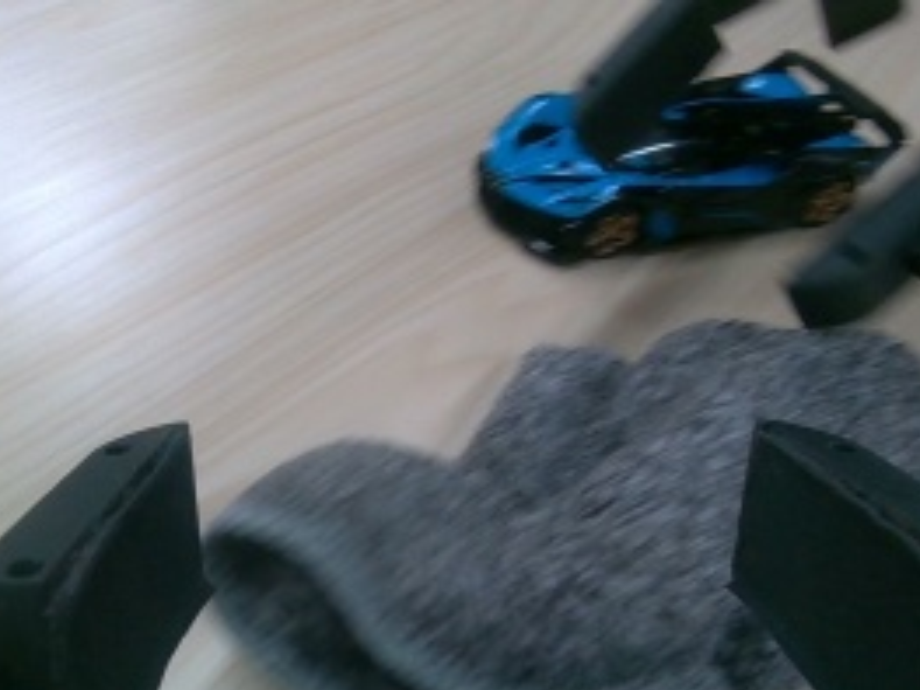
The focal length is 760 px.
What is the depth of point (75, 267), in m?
0.235
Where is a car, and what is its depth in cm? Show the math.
Position in the image: (753, 159)
Endpoints: (479, 187), (902, 124)
Size in pixels = √((902 - 479)² + (187 - 124)²) = 428 px
Real size ≈ 15.2 cm
Distance from the camera = focal length · real size / size in pixels = 760 · 15.2 / 428 = 27.0 cm
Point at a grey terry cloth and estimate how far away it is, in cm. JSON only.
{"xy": [480, 604], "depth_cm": 14.0}
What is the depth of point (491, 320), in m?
0.236
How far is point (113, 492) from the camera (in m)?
0.076
